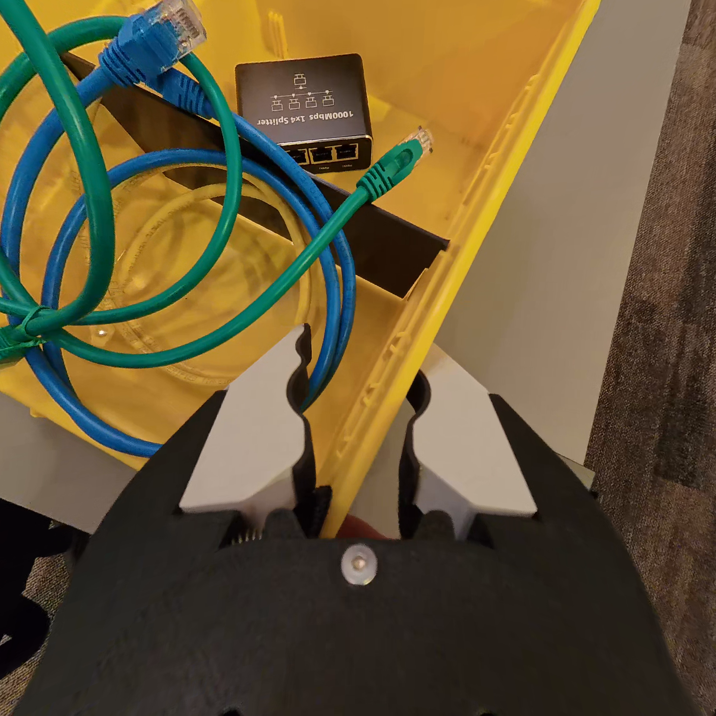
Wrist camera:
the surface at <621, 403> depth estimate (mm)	874
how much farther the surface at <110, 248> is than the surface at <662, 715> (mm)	52
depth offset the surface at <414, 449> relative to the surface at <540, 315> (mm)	-127
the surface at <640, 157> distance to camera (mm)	220
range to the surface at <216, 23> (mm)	186
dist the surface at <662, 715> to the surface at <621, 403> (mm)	1111
